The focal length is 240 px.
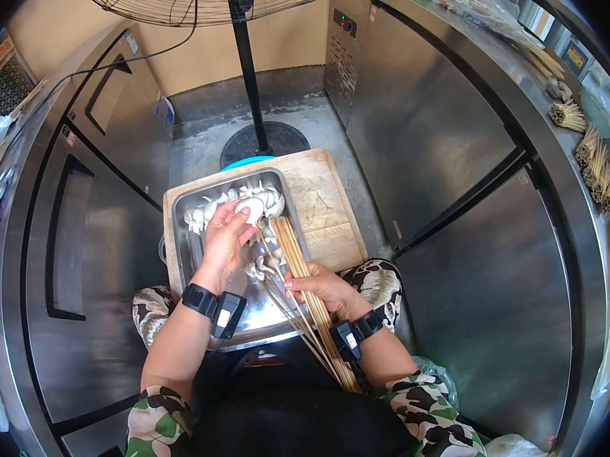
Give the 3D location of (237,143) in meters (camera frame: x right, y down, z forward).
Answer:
(-0.320, -0.411, 1.048)

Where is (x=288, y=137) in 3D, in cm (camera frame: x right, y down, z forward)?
(-7.6, -44.4, 107.9)

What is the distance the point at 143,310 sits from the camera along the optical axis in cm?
37.5

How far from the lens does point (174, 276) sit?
52.0 cm

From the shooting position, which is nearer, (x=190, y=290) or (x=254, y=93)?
(x=190, y=290)

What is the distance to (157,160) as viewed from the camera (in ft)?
2.365

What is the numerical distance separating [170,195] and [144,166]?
0.190 m

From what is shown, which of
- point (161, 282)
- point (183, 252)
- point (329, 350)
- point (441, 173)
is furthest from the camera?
point (161, 282)

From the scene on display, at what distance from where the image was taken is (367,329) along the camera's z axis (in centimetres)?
34.8

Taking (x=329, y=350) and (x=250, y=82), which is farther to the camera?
(x=250, y=82)

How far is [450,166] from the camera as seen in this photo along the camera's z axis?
0.417 m

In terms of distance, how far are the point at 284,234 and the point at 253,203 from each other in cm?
7.5

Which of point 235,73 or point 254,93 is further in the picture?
point 235,73

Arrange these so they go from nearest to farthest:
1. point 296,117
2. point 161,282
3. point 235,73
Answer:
point 161,282 < point 235,73 < point 296,117

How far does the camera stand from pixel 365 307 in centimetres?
36.6

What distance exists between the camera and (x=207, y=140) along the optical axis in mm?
1100

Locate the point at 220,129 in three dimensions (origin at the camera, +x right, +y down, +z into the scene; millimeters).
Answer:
(-449, -541, 1130)

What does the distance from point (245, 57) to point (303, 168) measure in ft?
1.293

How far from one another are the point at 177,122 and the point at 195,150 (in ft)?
0.655

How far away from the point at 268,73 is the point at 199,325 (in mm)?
1152

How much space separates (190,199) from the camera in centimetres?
55.9

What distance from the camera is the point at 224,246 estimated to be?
1.119 feet

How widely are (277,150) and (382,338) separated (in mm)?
911
